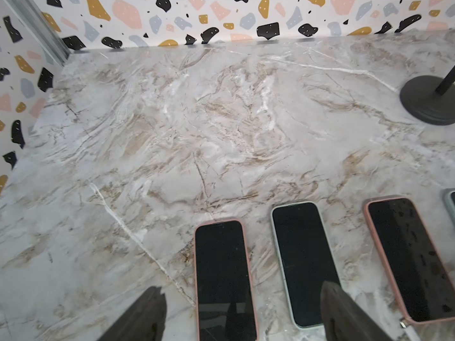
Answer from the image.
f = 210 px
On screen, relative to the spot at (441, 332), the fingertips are higher.
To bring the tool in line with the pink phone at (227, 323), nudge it left.
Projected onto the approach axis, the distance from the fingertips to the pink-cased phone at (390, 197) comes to 22.2 cm.
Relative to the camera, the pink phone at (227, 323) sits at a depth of 25.9 cm.
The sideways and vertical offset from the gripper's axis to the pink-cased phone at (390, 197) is 23.1 cm right and 9.4 cm down.
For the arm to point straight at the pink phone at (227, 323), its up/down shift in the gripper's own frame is 17.9 cm down.
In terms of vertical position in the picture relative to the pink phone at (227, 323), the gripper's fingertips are further up.
